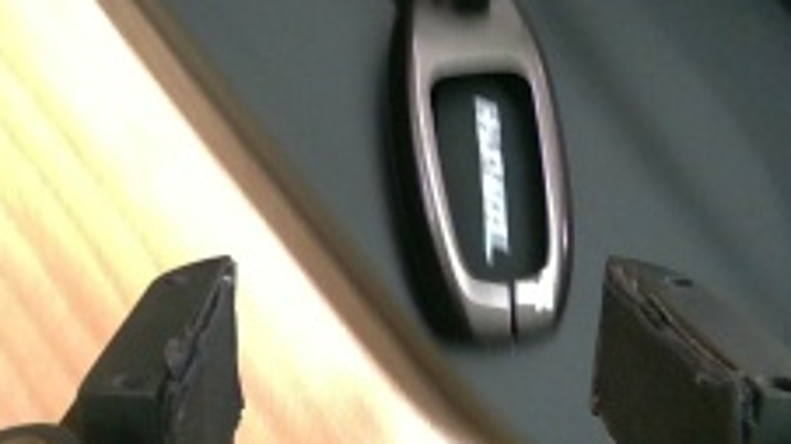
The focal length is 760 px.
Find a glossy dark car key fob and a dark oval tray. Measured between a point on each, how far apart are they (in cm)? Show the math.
Glossy dark car key fob: at (481, 148), depth ≈ 18.9 cm
Dark oval tray: at (789, 145), depth ≈ 20.5 cm
Gap across the image ≈ 8.7 cm
Depth gap = 20.5 - 18.9 = 1.6 cm
Total distance = sqrt(gap across the image^2 + depth gap^2) = sqrt(8.7^2 + 1.6^2) = 8.8 cm
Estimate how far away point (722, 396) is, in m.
0.072
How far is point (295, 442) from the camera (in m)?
0.177
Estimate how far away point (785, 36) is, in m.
0.212
